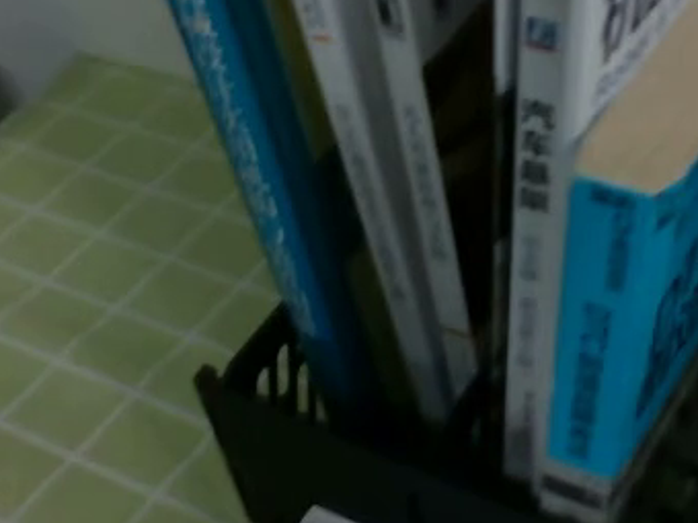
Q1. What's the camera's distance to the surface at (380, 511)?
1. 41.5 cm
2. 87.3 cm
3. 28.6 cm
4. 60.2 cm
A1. 1

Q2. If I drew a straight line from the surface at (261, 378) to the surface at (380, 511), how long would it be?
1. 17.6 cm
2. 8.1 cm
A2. 2

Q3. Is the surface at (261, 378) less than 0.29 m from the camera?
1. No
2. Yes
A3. 1

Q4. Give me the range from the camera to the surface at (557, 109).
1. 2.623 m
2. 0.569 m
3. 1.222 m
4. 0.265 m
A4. 4

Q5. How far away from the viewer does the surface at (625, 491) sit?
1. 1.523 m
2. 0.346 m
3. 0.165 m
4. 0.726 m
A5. 2

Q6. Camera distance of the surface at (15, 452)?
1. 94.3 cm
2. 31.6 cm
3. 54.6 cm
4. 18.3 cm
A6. 3

